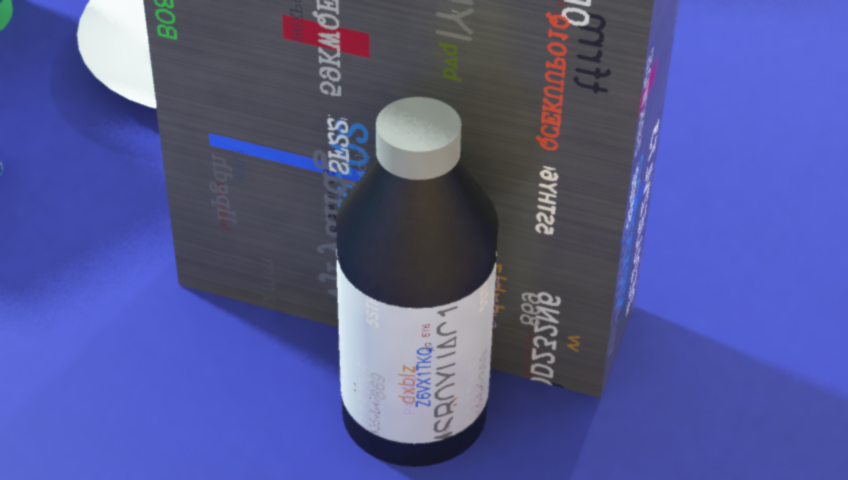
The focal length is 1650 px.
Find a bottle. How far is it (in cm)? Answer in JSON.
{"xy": [416, 292], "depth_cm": 59.7}
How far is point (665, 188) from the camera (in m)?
0.790
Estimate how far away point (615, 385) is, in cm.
70.0
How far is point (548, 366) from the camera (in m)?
0.691
